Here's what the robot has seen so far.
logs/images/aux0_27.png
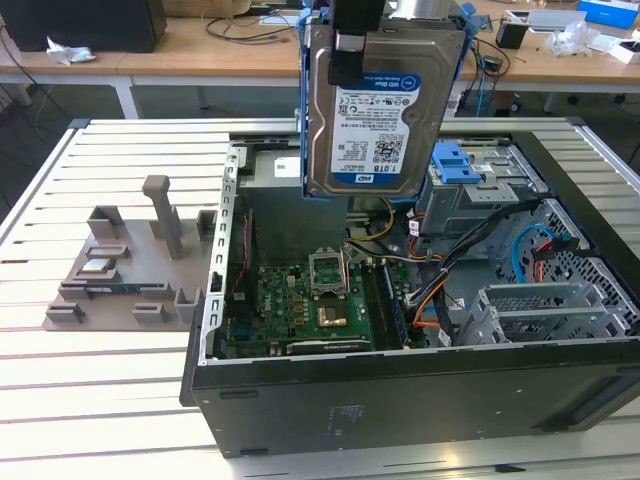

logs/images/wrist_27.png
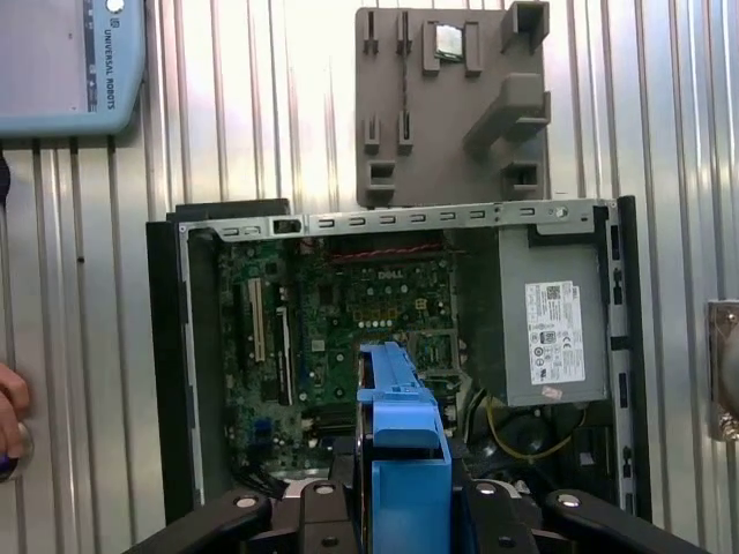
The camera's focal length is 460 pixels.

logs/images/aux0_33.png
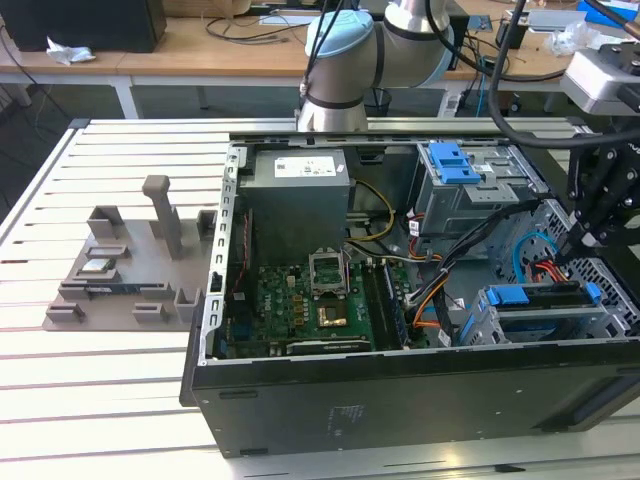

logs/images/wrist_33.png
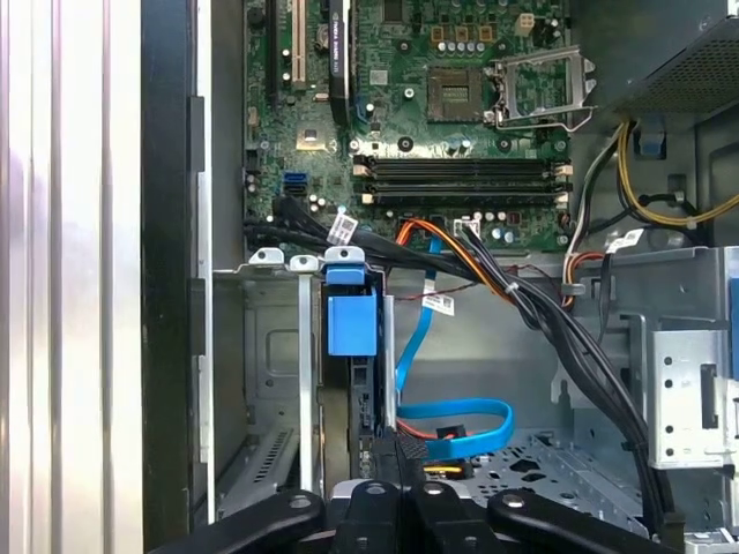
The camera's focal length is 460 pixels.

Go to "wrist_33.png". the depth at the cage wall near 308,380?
203mm
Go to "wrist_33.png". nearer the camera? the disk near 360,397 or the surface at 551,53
the disk near 360,397
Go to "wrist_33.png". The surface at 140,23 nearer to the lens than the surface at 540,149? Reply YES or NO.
YES
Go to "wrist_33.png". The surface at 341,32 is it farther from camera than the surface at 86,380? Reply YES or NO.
NO
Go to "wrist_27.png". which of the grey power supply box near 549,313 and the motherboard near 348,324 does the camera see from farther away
the motherboard
